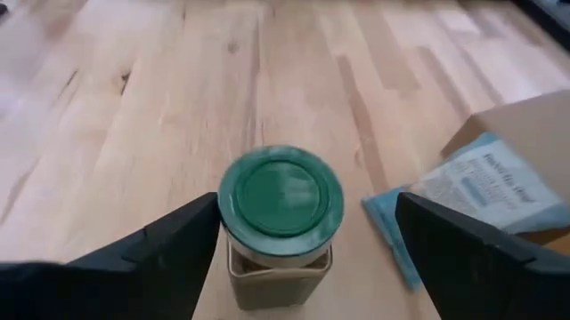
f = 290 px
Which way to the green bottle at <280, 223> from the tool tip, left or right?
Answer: Easy: left.
